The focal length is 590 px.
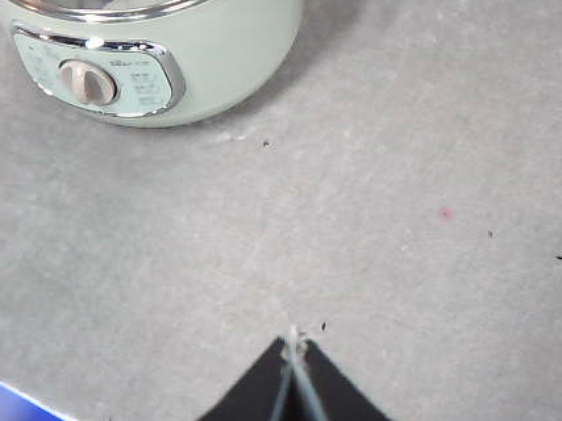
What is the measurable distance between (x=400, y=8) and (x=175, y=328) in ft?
1.154

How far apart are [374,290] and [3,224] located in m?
0.292

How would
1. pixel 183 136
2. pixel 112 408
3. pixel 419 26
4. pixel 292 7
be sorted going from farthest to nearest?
pixel 419 26 → pixel 183 136 → pixel 292 7 → pixel 112 408

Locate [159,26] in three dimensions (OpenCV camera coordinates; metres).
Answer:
(-0.078, -0.118, 0.392)

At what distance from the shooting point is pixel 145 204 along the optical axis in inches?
18.72

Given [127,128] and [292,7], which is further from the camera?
[127,128]

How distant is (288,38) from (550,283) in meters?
0.279

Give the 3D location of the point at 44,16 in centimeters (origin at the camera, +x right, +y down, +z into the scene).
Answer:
(-15.2, -12.4, 39.3)

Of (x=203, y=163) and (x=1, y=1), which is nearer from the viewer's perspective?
(x=1, y=1)

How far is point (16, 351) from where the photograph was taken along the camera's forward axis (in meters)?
0.426

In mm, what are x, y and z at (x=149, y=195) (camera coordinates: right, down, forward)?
(-105, -12, 479)

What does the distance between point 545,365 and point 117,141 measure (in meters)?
0.372

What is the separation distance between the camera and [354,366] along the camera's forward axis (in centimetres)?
41.0

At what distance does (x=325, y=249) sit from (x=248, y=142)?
11.5 cm

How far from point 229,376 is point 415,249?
0.548 ft

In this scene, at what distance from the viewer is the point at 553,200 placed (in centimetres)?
45.9

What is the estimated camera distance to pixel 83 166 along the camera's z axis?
0.493 m

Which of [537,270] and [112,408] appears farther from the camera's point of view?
[537,270]

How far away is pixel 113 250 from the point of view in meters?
0.459

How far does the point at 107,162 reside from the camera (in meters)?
0.494

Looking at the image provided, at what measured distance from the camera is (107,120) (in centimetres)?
48.8

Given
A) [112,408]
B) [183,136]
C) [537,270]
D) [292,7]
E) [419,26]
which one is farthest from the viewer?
[419,26]

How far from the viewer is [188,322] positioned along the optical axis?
431mm
